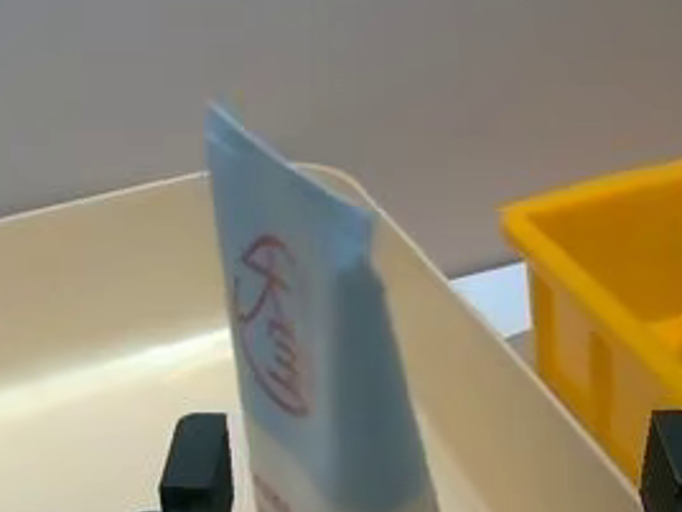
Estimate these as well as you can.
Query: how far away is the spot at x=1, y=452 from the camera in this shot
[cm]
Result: 41.4 centimeters
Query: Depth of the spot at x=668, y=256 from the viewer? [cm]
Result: 41.6 centimeters
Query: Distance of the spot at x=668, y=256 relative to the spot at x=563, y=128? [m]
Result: 0.091 meters
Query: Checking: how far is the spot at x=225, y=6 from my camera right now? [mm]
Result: 414 millimeters
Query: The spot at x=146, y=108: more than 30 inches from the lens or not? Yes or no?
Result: no
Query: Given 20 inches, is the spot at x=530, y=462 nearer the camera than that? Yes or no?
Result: yes
